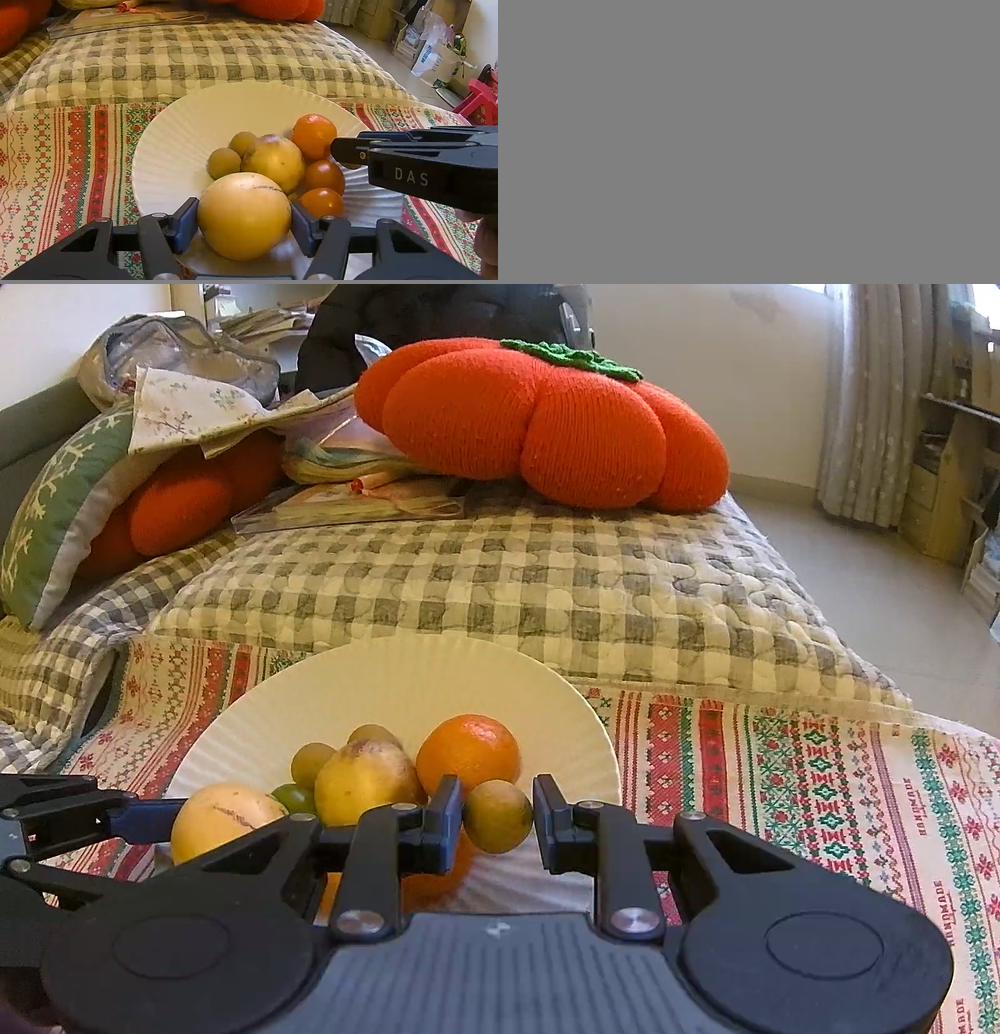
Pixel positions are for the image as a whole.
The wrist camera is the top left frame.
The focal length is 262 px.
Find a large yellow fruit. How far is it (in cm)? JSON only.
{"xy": [244, 215], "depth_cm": 12.2}
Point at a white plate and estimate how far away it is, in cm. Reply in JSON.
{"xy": [168, 150], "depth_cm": 20.4}
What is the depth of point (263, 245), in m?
0.122
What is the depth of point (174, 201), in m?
0.173
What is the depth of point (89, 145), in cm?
23.0
